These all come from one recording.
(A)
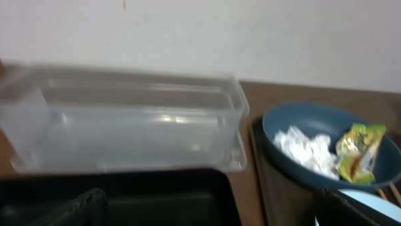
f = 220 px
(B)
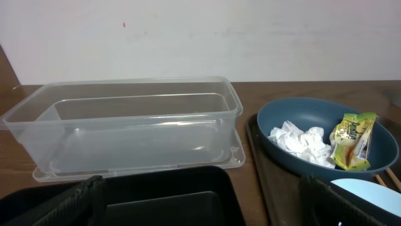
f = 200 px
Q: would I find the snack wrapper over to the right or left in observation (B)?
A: Right
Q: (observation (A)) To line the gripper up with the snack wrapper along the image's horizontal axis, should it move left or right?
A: Right
